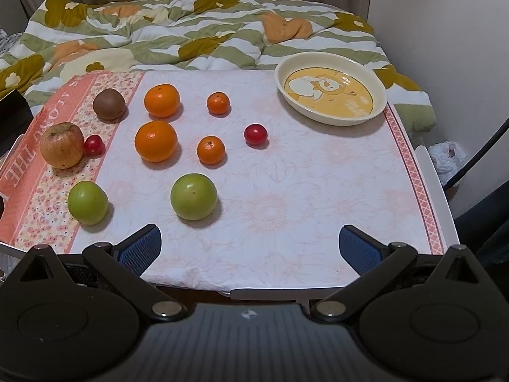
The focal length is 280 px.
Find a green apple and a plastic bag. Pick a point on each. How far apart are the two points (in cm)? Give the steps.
Green apple: pixel (192, 191), depth ~ 29.4 cm
Plastic bag: pixel (446, 156), depth ~ 72.9 cm
Difference across the image ~ 69.5 cm
Depth difference = 72.9 - 29.4 = 43.5 cm
Total distance = sqrt(difference across the image**2 + depth difference**2) = sqrt(69.5**2 + 43.5**2) = 82.0 cm
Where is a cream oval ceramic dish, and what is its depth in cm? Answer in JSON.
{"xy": [330, 88], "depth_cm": 47.9}
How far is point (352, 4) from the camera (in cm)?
135.2
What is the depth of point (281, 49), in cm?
93.6
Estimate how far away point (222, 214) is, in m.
0.327
